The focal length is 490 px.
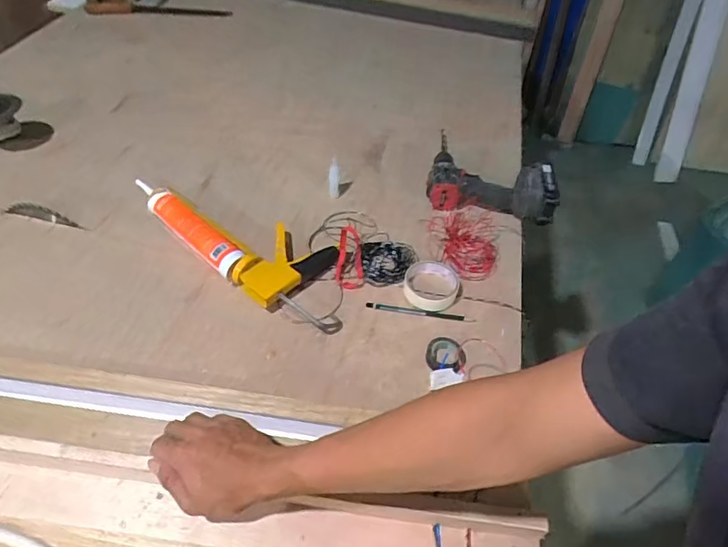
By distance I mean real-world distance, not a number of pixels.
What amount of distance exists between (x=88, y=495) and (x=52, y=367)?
20.5 cm

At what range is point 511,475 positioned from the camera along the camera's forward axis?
0.36m

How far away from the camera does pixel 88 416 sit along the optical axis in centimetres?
61.7

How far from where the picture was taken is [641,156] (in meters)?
2.31

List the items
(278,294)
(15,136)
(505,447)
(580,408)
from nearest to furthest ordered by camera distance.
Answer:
(580,408) < (505,447) < (278,294) < (15,136)

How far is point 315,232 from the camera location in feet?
2.92

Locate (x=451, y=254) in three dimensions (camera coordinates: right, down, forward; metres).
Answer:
(0.149, -0.033, 0.836)

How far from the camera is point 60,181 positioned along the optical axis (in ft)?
3.09

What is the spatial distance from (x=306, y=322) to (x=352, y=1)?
1.30 metres

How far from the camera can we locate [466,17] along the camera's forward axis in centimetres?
157.2

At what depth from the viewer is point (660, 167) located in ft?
7.62

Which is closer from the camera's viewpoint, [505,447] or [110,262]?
[505,447]

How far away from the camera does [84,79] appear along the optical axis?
1.23 metres

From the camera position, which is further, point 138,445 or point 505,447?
point 138,445

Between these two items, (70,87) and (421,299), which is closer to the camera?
(421,299)

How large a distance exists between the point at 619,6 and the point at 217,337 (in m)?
1.71

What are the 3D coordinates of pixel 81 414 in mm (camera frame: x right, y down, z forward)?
(-345, 172, 618)

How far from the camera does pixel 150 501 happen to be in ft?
1.75

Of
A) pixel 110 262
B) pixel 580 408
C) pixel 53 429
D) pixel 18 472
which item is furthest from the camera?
pixel 110 262

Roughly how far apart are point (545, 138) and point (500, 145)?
142.6 cm

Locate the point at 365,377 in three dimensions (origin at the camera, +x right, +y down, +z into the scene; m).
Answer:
(0.002, 0.145, 0.697)

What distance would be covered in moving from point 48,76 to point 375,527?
128.0 centimetres

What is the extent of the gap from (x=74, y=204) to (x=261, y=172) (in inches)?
13.21
